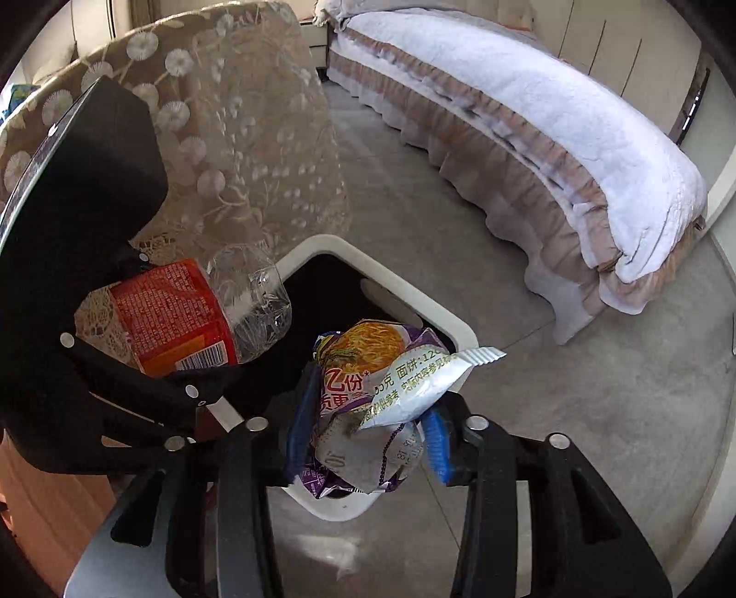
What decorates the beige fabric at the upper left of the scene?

It bears a pattern of pale, round flower-like motifs on branching stems.

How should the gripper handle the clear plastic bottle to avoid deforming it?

It should apply only a light, even grip, as the thin plastic walls may buckle under pressure.

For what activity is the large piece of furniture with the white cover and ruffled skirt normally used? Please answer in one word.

Sleeping

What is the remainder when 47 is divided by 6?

The remainder is 5

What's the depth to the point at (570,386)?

~49.6 centimeters

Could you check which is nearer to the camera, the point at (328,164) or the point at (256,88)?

the point at (256,88)

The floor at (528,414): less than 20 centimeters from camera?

no

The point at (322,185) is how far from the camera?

~38.9 centimeters

